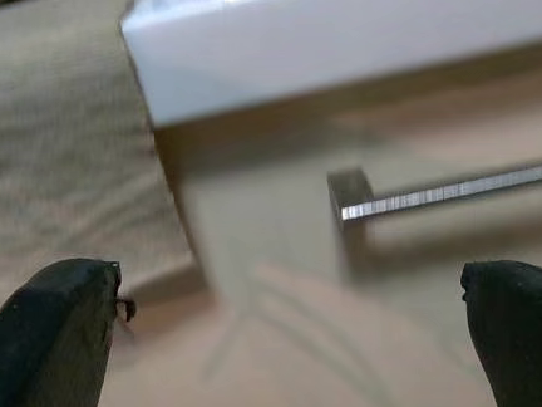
The Euclidean distance from pixel (379, 260) to the metal drawer handle at pixel (492, 189) measures 58 millimeters.
Seen from the camera, the metal drawer handle at pixel (492, 189) lies at a depth of 204 millimeters.
The camera's distance to pixel (180, 128) comes out to 193 millimeters.
The vector from pixel (282, 241) to pixel (180, 128) has a length of 70 millimeters.
In terms of distance to the camera, between pixel (397, 201) and pixel (200, 29) the larger belongs to pixel (397, 201).
